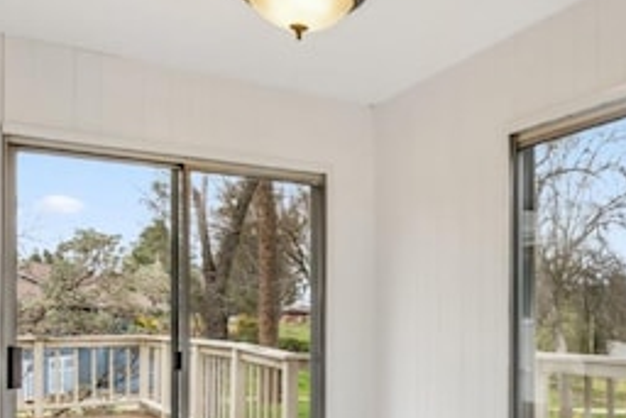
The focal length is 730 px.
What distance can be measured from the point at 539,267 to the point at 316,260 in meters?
1.51

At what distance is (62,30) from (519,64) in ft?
6.52

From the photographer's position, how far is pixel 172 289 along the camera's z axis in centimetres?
387

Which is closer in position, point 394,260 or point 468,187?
point 468,187

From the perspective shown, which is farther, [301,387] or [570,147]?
[301,387]

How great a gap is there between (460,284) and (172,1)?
5.58ft

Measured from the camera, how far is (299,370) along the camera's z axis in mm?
4105

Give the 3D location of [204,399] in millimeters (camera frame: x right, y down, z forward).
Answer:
(-532, 989, 3861)

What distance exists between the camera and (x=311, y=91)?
4.18 m

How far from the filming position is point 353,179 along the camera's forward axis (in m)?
4.27

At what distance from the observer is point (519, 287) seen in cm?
305

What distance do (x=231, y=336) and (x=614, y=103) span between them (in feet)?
7.57

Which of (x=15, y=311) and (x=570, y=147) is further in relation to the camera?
(x=15, y=311)

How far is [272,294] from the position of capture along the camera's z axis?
4.07 m

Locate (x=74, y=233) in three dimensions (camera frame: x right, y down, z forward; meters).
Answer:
(-1.07, 0.14, 3.75)

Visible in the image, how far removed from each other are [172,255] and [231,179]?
0.51 metres

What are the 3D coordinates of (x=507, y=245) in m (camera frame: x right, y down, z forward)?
(0.85, 0.16, 3.08)

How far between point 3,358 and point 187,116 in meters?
1.40

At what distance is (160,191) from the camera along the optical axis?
392cm

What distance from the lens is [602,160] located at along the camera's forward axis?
2.75m

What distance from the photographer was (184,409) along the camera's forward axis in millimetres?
3802
